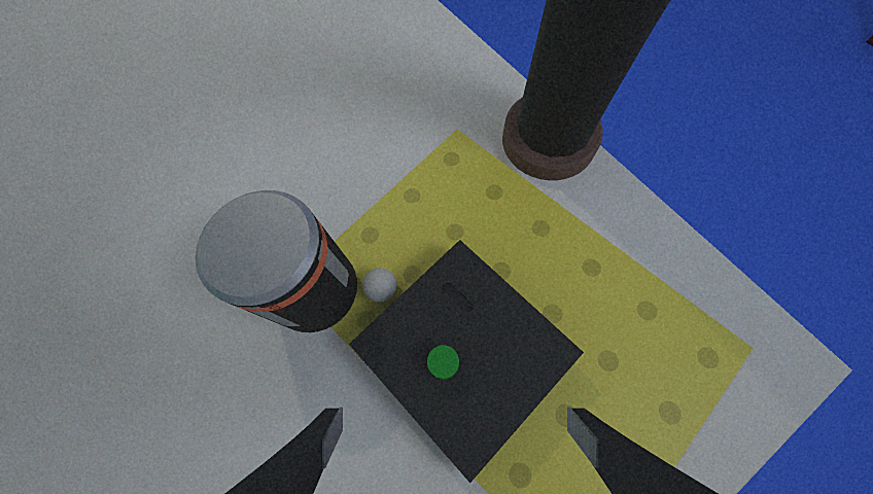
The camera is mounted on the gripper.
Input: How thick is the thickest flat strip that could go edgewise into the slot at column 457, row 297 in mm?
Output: 9
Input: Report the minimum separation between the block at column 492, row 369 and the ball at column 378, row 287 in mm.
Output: 10
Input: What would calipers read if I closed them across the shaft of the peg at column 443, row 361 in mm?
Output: 21
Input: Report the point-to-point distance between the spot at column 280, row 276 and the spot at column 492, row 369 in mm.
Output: 153
